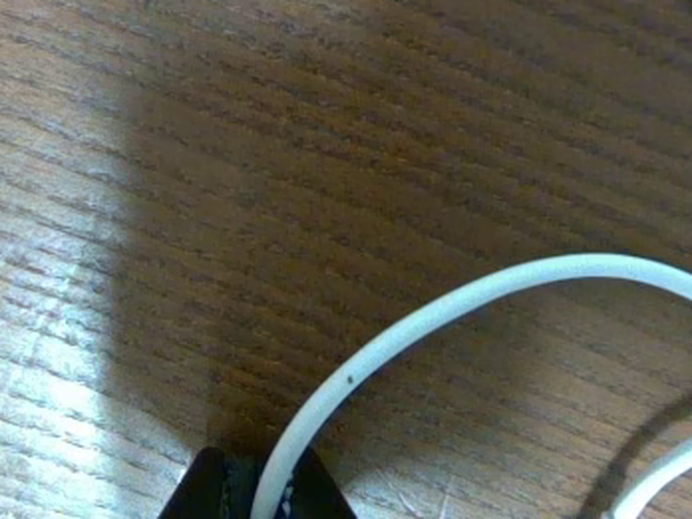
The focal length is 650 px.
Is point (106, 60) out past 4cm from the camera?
Yes
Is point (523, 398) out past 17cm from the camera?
No
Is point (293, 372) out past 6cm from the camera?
Yes
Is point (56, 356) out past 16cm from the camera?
No
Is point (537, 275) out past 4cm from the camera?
Yes
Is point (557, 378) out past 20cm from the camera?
No
